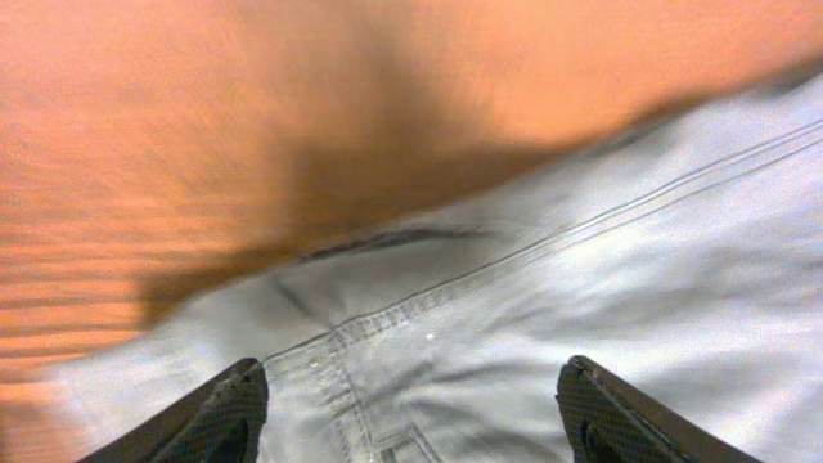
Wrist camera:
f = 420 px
Input: How much further along its pointing direction must the tool tip go to reach the level of the grey cloth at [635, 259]?
Output: Roughly 113 mm ahead of the tips.
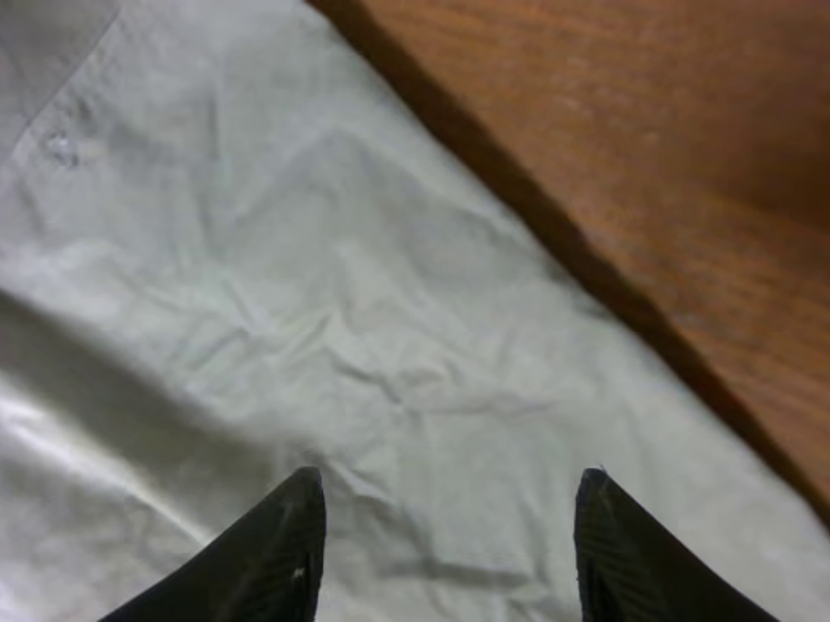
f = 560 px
Input: How much further along its pointing direction must the tool tip go to reach the level of the grey cloth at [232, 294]?
Output: Roughly 136 mm ahead of the tips.
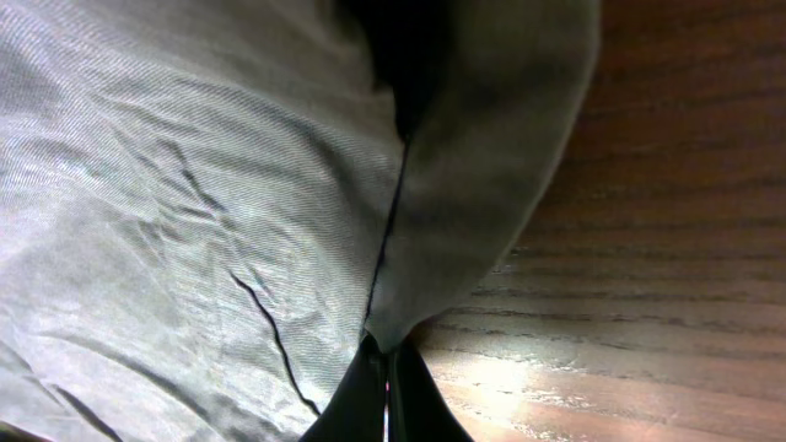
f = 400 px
Input: How much further along its pointing direction must the tool tip go to reach the level of the grey cloth at [203, 146]?
Output: Roughly 9 mm ahead of the tips.
